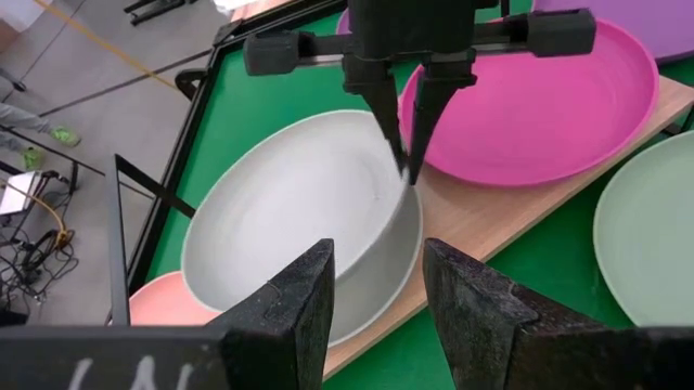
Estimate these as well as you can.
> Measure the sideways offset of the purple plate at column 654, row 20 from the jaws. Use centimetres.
29.7 centimetres to the right
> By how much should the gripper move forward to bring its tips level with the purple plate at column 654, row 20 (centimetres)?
29.7 centimetres
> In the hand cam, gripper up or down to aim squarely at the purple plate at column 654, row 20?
up
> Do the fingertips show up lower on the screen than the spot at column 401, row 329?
no
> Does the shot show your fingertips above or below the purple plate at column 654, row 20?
below
